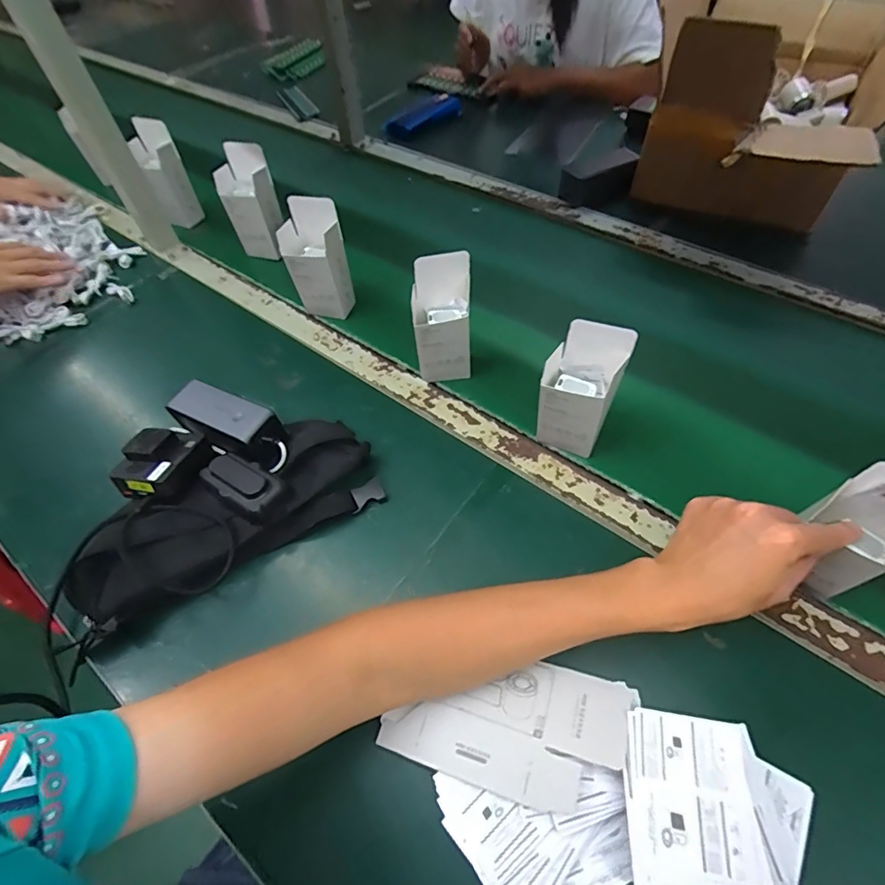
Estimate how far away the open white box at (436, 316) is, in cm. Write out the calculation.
Edge pixels: (441, 254), (440, 381)
Actual span: about 14.9 cm
Span in pixels = sqrt((441 - 440)^2 + (381 - 254)^2) = 127 px
Focal length: about 480 px
Distance = focal length * actual span / span in pixels = 480 * 14.9 / 127 = 56.3 cm
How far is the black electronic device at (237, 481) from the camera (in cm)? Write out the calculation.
Edge pixels: (207, 465), (273, 502)
Actual span: about 7.7 cm
Span in pixels = sqrt((273 - 207)^2 + (502 - 465)^2) = 76 px
Distance = focal length * actual span / span in pixels = 480 * 7.7 / 76 = 48.6 cm
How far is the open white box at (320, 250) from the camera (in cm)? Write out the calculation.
Edge pixels: (301, 195), (326, 317)
Actual span: about 16.9 cm
Span in pixels = sqrt((326 - 301)^2 + (317 - 195)^2) = 125 px
Distance = focal length * actual span / span in pixels = 480 * 16.9 / 125 = 64.9 cm
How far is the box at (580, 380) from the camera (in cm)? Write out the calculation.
Edge pixels: (603, 323), (552, 448)
Actual span: about 14.0 cm
Span in pixels = sqrt((603 - 552)^2 + (448 - 323)^2) = 135 px
Distance = focal length * actual span / span in pixels = 480 * 14.0 / 135 = 49.8 cm
